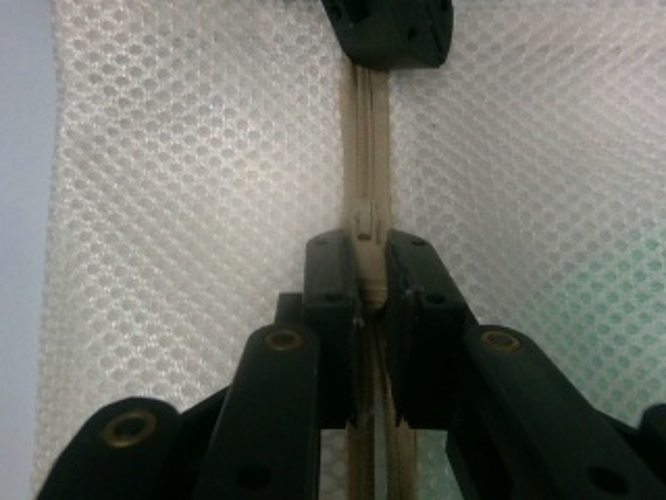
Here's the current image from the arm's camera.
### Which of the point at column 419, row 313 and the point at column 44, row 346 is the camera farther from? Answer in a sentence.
The point at column 44, row 346 is further away.

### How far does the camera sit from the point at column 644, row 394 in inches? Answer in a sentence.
It's 4.3 inches away.

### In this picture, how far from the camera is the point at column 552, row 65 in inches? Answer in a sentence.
It's about 5.1 inches away.

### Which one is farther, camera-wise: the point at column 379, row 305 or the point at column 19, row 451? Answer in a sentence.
The point at column 19, row 451 is farther.

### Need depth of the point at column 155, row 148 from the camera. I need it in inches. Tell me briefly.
Close to 4.6 inches.

